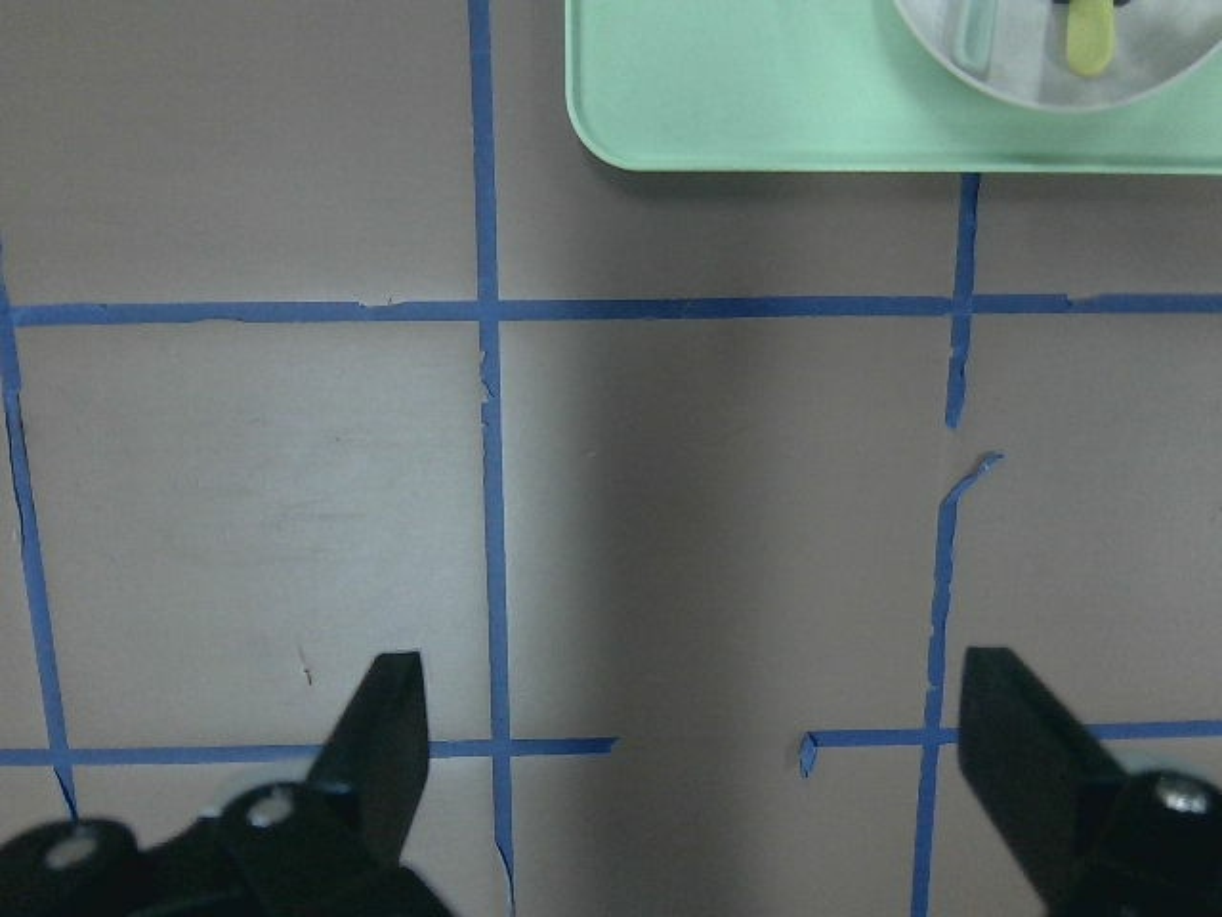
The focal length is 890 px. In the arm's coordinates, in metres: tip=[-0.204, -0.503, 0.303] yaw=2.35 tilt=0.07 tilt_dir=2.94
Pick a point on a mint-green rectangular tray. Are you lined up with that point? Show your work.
Mint-green rectangular tray: pixel (680, 85)
Where the gripper would land: (630, 431)
Offset right in the picture ≈ 0.026 m
Offset up in the picture ≈ 0.167 m
Picture right, in the arm's axes = (cos(yaw), sin(yaw)) = (cos(2.35), sin(2.35)) = (-0.703, 0.711)
Picture up, in the arm's axes = (-sin(yaw), cos(yaw)) = (-0.711, -0.703)
Move = offset right · picture right + offset up · picture up = 0.026 · (-0.703, 0.711) + 0.167 · (-0.711, -0.703) = (-0.137, -0.099) m
Target = tip + move = (-0.204, -0.503) + (-0.137, -0.099) = (-0.341, -0.602) m
Distance to move = √((-0.137)² + (-0.099)²) = 0.169 m
Lined up (within 0.02 m)? 0.169 ≥ 0.02, so no
